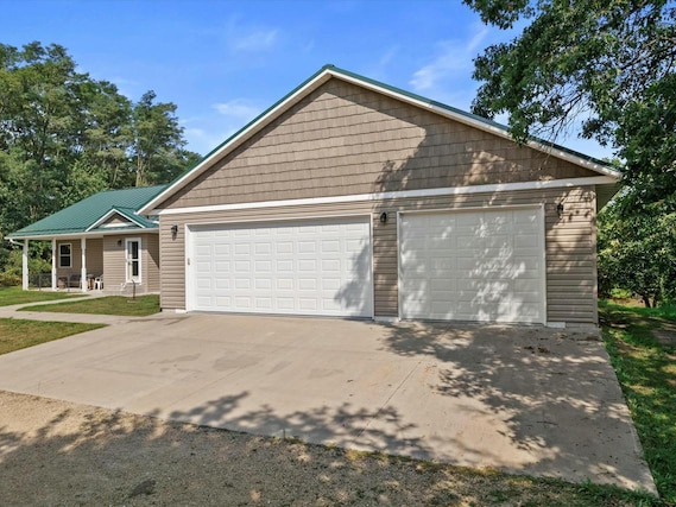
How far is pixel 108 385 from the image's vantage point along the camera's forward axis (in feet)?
18.1

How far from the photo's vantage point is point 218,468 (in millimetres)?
3325

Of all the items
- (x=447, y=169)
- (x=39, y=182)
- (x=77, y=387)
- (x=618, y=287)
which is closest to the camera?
(x=77, y=387)

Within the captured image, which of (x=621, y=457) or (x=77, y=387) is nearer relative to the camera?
(x=621, y=457)

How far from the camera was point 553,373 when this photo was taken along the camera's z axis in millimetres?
5512

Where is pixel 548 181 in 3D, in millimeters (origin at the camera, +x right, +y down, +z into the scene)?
(3848, -1330, 8077)

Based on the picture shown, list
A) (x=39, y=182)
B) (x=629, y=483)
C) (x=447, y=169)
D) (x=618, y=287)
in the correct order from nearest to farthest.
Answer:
1. (x=629, y=483)
2. (x=447, y=169)
3. (x=618, y=287)
4. (x=39, y=182)

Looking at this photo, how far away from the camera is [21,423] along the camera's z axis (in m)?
4.37

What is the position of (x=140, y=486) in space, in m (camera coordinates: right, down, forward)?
(-1.43, 1.68, 3.07)

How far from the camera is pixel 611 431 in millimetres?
3844

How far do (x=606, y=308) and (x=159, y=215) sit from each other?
1250cm

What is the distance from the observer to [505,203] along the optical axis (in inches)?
328

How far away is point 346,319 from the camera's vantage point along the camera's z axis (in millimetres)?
9451

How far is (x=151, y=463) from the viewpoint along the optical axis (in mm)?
3430

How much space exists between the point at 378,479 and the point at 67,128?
118ft

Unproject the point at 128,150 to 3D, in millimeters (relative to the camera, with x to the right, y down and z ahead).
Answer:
(-18534, -9160, 37607)

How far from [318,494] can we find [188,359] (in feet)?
14.2

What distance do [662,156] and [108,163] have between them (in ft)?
131

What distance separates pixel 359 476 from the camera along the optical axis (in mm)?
3165

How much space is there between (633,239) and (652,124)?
40.9 feet

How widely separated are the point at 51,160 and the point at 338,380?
36.0 metres

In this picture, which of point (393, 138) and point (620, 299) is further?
point (620, 299)

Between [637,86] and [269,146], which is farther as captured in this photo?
[269,146]
